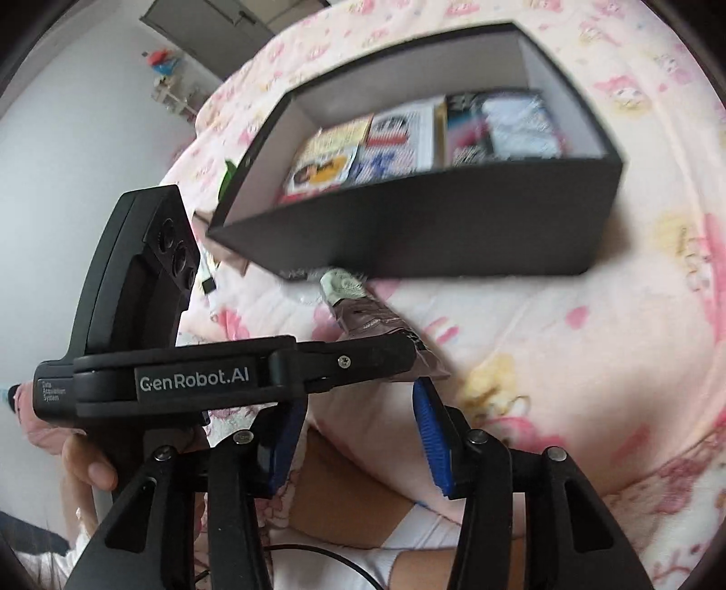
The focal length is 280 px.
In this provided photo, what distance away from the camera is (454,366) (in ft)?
0.548

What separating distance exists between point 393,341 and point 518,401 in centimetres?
8.8

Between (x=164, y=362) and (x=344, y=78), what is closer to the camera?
(x=164, y=362)

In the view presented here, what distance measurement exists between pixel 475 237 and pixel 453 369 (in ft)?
0.275

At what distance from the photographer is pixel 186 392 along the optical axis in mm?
65

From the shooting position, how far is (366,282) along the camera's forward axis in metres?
0.225

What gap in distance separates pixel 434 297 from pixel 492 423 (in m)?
0.096

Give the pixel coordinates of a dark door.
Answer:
(218, 17)

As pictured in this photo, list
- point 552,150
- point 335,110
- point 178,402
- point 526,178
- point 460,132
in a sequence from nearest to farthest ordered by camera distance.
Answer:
point 178,402 → point 526,178 → point 552,150 → point 460,132 → point 335,110

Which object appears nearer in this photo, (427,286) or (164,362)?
(164,362)

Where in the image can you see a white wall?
(67, 136)

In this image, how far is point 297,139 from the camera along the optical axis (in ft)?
0.911

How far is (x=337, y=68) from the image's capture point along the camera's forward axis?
230 mm

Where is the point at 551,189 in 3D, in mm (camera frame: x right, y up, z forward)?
(77, 45, 83)

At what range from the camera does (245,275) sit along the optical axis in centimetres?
31.8

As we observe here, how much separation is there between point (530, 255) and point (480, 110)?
0.154m

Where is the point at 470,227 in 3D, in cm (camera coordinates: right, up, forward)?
(5.6, 3.8, 12.6)

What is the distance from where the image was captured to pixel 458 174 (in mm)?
95

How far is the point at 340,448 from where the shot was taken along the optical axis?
0.610 feet
